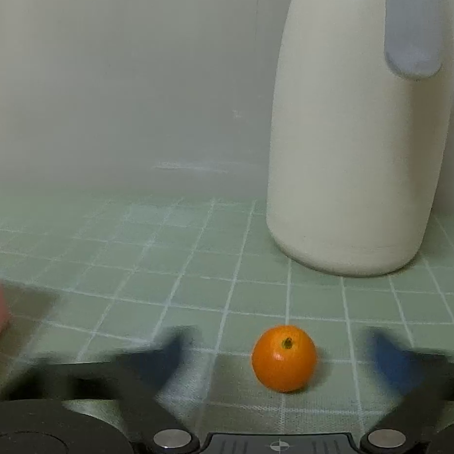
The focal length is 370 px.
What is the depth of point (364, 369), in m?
0.18
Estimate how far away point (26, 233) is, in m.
0.28
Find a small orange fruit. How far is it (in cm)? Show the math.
Pixel: (284, 358)
Edge pixels: (252, 348), (315, 369)
Span in pixels = √((315 − 252)² + (369 − 348)²) = 66 px
Real span ≈ 2.9 cm
Distance from the camera = focal length × real span / span in pixels = 370 × 2.9 / 66 = 16.3 cm
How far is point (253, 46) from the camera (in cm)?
31.7
